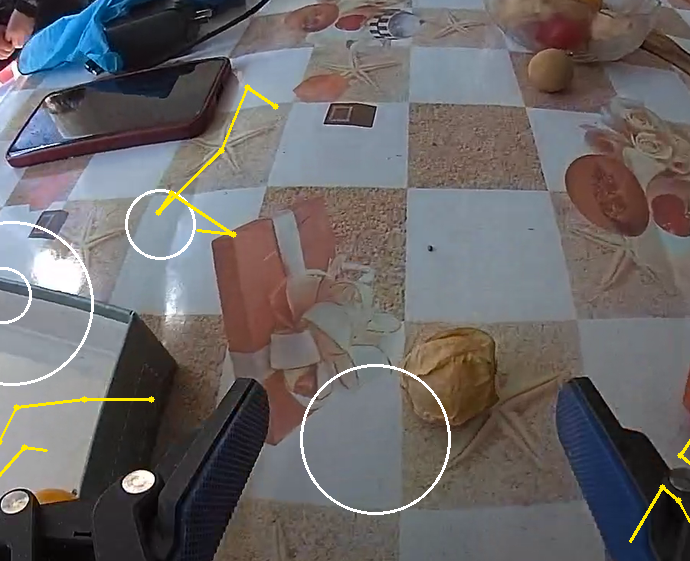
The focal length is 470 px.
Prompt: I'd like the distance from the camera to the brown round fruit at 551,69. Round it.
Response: approximately 22 cm

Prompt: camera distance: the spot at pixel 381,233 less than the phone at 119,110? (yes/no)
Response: yes

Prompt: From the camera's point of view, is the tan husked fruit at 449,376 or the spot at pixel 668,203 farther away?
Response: the spot at pixel 668,203

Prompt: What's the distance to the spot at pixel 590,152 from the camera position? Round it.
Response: approximately 20 cm

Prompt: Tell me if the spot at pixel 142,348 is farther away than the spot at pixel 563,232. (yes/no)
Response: no

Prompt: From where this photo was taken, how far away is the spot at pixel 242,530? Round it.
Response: approximately 13 cm

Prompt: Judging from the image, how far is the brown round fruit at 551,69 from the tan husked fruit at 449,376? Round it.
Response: approximately 19 cm

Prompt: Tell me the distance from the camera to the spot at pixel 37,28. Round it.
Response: approximately 87 cm

